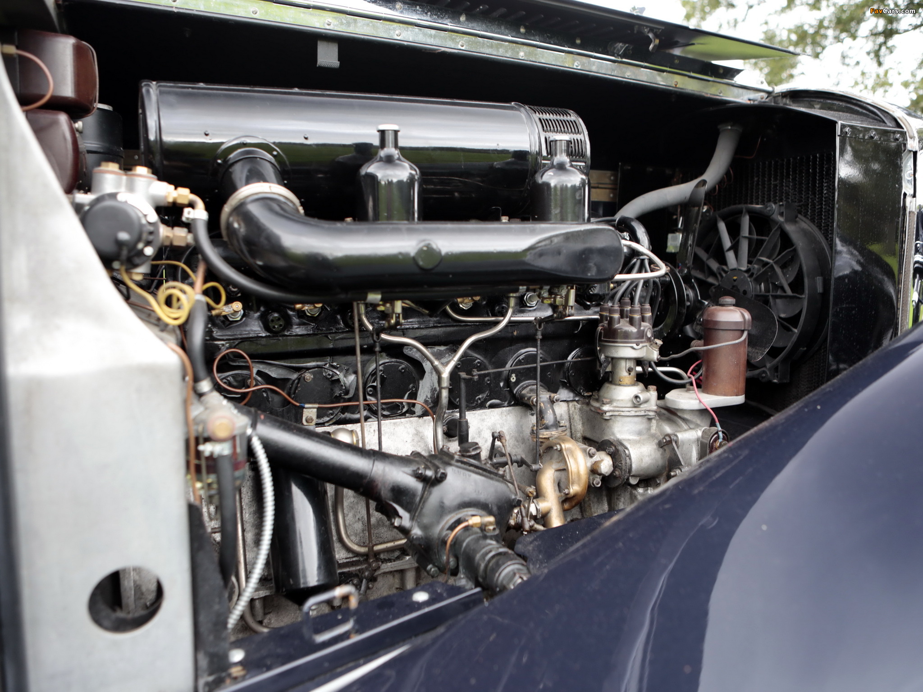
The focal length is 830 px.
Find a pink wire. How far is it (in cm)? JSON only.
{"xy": [700, 398], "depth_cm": 108.3}
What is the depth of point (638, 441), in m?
1.03
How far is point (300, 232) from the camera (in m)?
0.68
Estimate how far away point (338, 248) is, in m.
0.68
